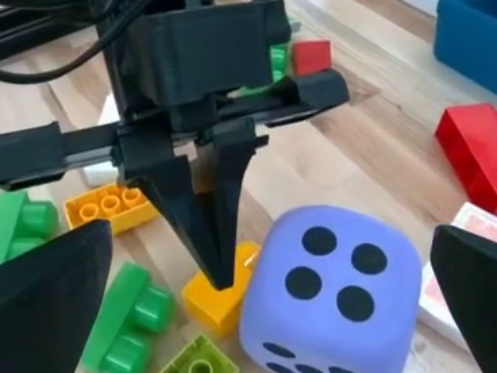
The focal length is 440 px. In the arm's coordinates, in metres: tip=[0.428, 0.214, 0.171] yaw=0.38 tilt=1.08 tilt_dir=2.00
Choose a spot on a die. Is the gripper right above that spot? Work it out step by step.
Die: pixel (330, 310)
Spot straight below the gripper: below the picture
Error right in the picture ≈ 0.024 m
Error up in the picture ≈ 0.026 m
Picture right, in the arm's axes = (cos(yaw), sin(yaw)) = (cos(0.38), sin(0.38)) = (0.929, 0.371)
Picture up, in the arm's axes = (-sin(yaw), cos(yaw)) = (-0.371, 0.929)
Move = error right × picture right + error up × picture up = 0.024 × (0.929, 0.371) + 0.026 × (-0.371, 0.929) = (0.013, 0.033) m
Target = tip + move = (0.428, 0.214) + (0.013, 0.033) = (0.441, 0.247) m
Distance to move = √(0.013² + 0.033²) = 0.035 m
Lined up (within 0.02 m)? 0.035 ≥ 0.02, so no
